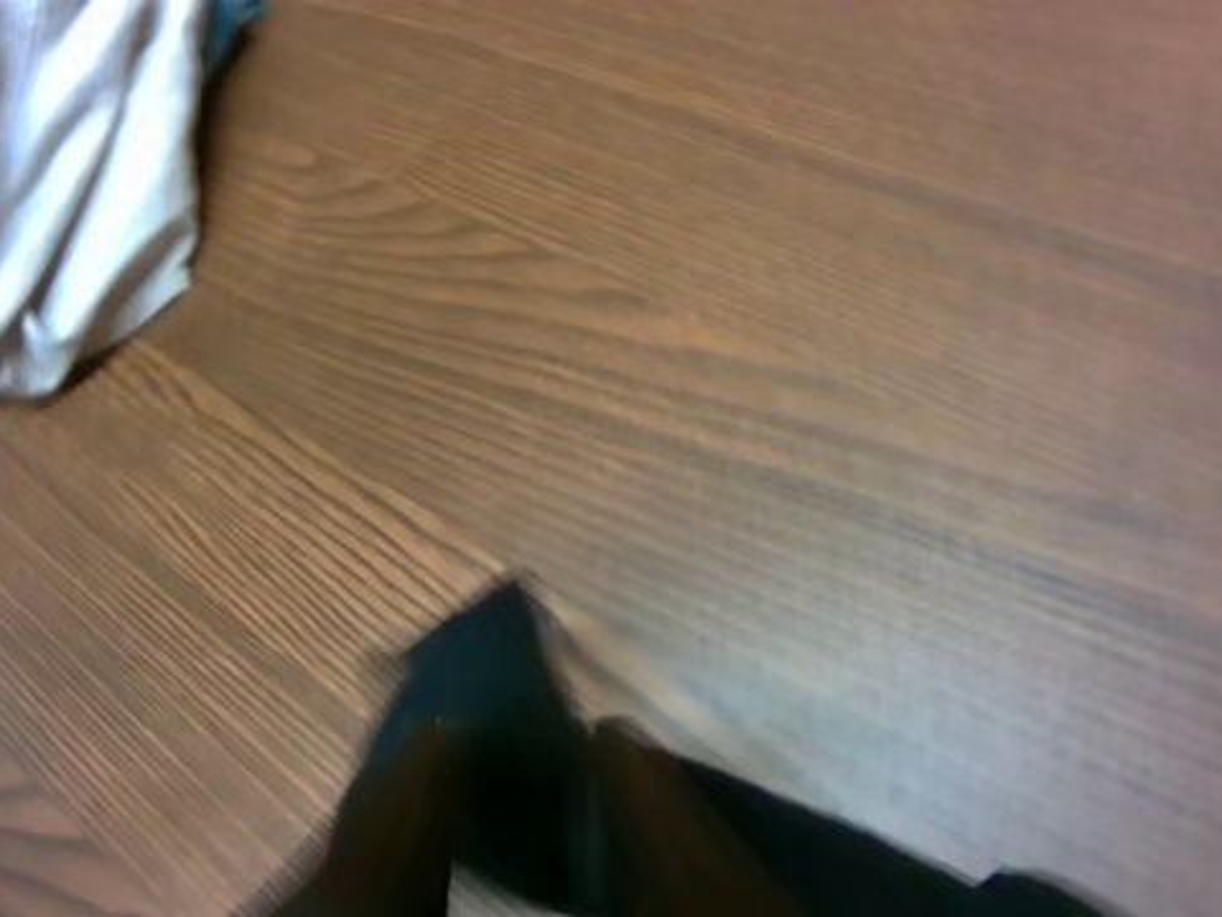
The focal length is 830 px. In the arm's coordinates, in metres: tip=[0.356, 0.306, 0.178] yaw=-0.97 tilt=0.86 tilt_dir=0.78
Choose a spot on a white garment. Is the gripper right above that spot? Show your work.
White garment: at (82, 225)
Where the gripper would land: (640, 793)
Offset right in the picture ~ -0.229 m
Offset up in the picture ~ 0.231 m
Picture right, in the arm's axes = (cos(yaw), sin(yaw)) = (cos(-0.97), sin(-0.97)) = (0.565, -0.825)
Picture up, in the arm's axes = (-sin(yaw), cos(yaw)) = (0.825, 0.565)
Move = offset right * picture right + offset up * picture up = -0.229 * (0.565, -0.825) + 0.231 * (0.825, 0.565) = (0.061, 0.319) m
Target = tip + move = (0.356, 0.306) + (0.061, 0.319) = (0.417, 0.625) m
Distance to move = sqrt(0.061**2 + 0.319**2) = 0.325 m
Lined up (within 0.02 m)? 0.325 >= 0.02, so no
